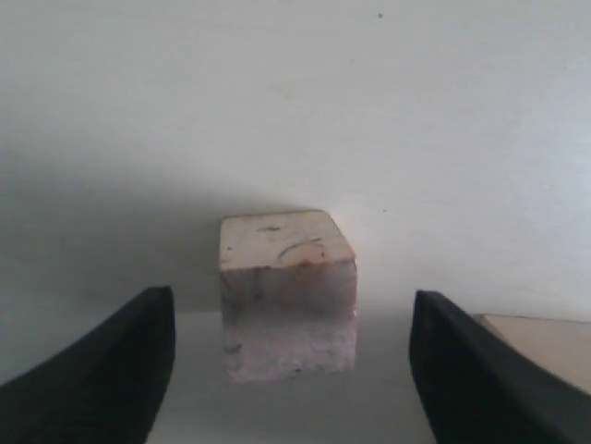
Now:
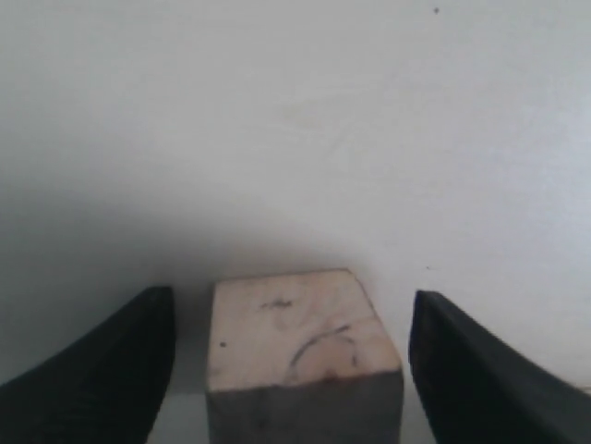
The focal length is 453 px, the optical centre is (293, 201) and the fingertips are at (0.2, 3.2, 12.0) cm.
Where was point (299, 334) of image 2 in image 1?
[285, 243]
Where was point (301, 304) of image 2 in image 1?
[287, 229]
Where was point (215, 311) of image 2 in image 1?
[222, 233]
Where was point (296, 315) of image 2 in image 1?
[283, 234]
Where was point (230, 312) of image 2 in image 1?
[234, 233]
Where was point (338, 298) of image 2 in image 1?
[314, 225]
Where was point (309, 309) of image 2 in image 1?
[293, 231]
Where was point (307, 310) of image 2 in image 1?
[291, 231]
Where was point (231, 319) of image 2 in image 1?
[235, 237]
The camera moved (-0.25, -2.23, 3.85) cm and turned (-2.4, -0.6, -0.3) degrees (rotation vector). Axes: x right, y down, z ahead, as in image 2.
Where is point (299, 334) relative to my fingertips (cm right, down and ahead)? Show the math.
Match in image 1: (285, 243)
Lens distortion: small
Corrected for the turn = (285, 243) rotated by (2.4, 0.6, 0.3) degrees = (290, 224)
Disparity in y = 224 - 334 = -110 px
Pixels from centre = 224 - 201 = 23 px
Depth = (focal length * move down - pixels from centre * move ahead) / disparity = (453 * (-2.23) - 23 * 3.85) / (-110) = (-1010.19 - 88.55) / (-110) = -1098.74 / (-110) = 10.0 cm
Right of the camera = (x - centre x) * depth / focal length = (299 - 293) * 10.0 / 453 = 0.1 cm
Down from the camera = (y - centre y) * depth / focal length = (334 - 201) * 10.0 / 453 = 2.9 cm
Offset = (right, down, depth) - fingertips = (0.1, 2.9, 10.0) - (0.2, 3.2, 12.0) = (-0.1, -0.3, -2.0) cm
Would the fingertips close on that exact spot? yes
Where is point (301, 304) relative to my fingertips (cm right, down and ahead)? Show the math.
Match in image 1: (287, 229)
Lens distortion: small
Corrected for the turn = (287, 229) rotated by (2.4, 0.6, 0.3) degrees = (292, 210)
Disparity in y = 210 - 304 = -94 px
Pixels from centre = 210 - 201 = 9 px
Depth = (focal length * move down - pixels from centre * move ahead) / disparity = (453 * (-2.23) - 9 * 3.85) / (-94) = (-1010.19 - 34.65) / (-94) = -1044.84 / (-94) = 11.1 cm
Right of the camera = (x - centre x) * depth / focal length = (301 - 293) * 11.1 / 453 = 0.2 cm
Down from the camera = (y - centre y) * depth / focal length = (304 - 201) * 11.1 / 453 = 2.5 cm
Offset = (right, down, depth) - fingertips = (0.2, 2.5, 11.1) - (0.2, 3.2, 12.0) = (0.0, -0.7, -0.9) cm
Would the fingertips close on that exact spot? yes
